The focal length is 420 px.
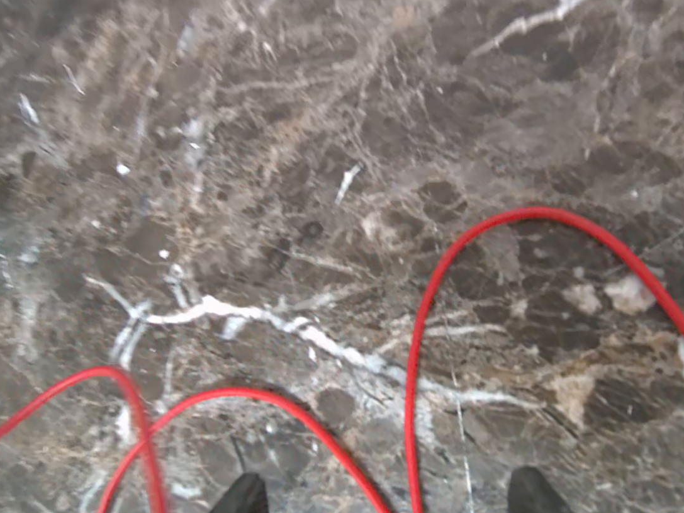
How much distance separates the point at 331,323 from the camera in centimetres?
17.1

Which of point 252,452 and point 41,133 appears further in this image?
point 41,133

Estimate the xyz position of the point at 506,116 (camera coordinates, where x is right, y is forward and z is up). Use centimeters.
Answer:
(6.1, 14.8, 4.8)

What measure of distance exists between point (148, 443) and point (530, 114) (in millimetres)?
210

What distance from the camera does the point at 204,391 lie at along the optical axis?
0.643 feet

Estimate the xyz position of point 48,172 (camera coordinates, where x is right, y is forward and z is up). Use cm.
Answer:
(-17.2, 27.2, 4.7)

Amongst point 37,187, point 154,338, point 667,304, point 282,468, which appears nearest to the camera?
point 667,304

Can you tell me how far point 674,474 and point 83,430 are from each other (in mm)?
252

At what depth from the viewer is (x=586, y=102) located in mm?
136

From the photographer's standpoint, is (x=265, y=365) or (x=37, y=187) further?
(x=37, y=187)

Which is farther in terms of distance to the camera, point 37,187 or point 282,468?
point 37,187

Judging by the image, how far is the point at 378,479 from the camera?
0.154 m

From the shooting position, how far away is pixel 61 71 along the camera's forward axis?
280mm

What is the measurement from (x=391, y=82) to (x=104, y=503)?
220 mm

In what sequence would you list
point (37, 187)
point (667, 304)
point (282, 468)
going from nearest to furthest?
1. point (667, 304)
2. point (282, 468)
3. point (37, 187)

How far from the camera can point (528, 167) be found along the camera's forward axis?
0.467 ft

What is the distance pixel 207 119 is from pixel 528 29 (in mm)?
151

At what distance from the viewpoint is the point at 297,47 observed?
0.198 meters

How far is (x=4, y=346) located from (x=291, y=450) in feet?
0.652

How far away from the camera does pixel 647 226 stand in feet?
0.403

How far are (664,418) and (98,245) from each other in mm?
262

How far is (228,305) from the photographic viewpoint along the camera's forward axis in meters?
0.196

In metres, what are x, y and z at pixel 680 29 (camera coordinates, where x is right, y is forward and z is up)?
(0.110, 0.125, 0.069)
